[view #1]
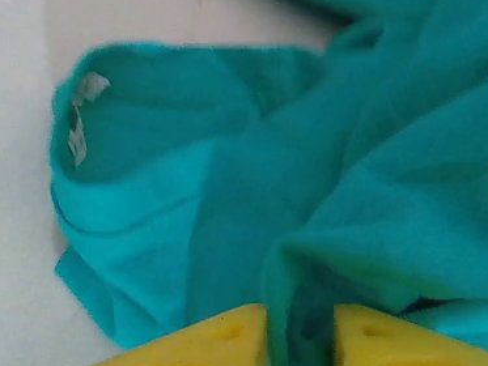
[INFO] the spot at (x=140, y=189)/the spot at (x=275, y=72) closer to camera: The spot at (x=140, y=189)
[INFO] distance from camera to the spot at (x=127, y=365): 7.4 cm
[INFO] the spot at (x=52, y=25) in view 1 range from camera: 19.5 cm
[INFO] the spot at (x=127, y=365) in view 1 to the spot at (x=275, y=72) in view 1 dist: 14.1 cm
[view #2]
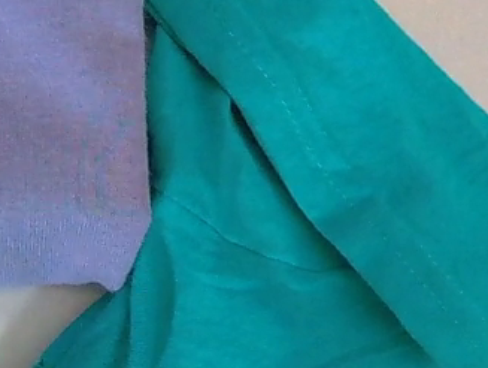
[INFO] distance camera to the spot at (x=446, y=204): 16.2 cm
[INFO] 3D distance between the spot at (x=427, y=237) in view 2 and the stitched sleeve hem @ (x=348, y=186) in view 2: 2.7 cm
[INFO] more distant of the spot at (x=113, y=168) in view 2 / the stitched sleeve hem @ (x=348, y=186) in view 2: The stitched sleeve hem @ (x=348, y=186) in view 2
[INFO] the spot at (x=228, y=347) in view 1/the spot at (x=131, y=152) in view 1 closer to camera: The spot at (x=228, y=347) in view 1
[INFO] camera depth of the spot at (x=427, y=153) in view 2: 16.4 cm
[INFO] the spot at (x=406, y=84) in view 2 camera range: 16.5 cm
